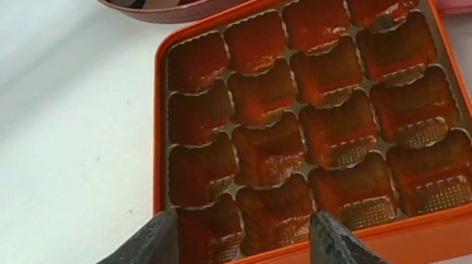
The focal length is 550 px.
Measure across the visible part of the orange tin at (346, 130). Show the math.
True size: about 18.1 cm
Endpoints: (155, 197), (465, 89)
Apparent size = sqrt((465 - 155)^2 + (197 - 89)^2) = 328 px
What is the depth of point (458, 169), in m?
0.30
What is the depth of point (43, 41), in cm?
54.8
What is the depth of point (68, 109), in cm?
48.3
